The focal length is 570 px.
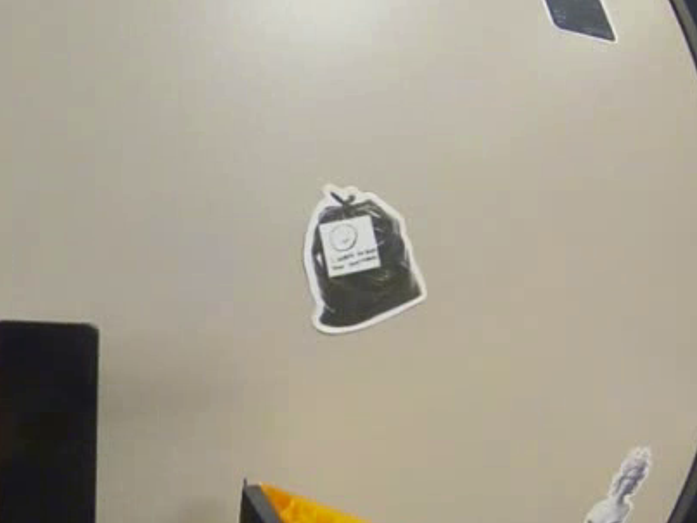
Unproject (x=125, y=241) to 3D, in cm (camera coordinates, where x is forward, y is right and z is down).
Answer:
(16.2, -6.9, -0.7)

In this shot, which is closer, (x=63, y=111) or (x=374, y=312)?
(x=63, y=111)

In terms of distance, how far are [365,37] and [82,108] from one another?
0.11 metres

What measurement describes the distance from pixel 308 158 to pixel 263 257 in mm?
41

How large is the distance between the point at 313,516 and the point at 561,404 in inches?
5.56

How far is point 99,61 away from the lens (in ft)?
0.53

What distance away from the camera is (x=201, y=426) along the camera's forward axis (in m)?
0.17

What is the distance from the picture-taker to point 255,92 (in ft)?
0.60

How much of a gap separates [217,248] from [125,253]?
0.03 metres

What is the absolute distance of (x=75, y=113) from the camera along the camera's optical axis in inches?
6.23

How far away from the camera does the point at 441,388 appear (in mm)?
203

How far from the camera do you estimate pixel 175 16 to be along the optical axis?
17.4 cm

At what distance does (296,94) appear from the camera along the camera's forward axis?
189 mm

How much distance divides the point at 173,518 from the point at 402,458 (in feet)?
0.28

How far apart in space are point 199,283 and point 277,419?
0.190ft

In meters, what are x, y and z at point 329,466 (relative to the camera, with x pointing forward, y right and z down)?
(0.185, -0.001, 0.080)

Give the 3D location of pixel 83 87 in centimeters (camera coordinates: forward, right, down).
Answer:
(16.0, -8.3, -6.7)

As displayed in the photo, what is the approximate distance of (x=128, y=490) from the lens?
0.16 m

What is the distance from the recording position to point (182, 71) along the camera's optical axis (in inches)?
6.83
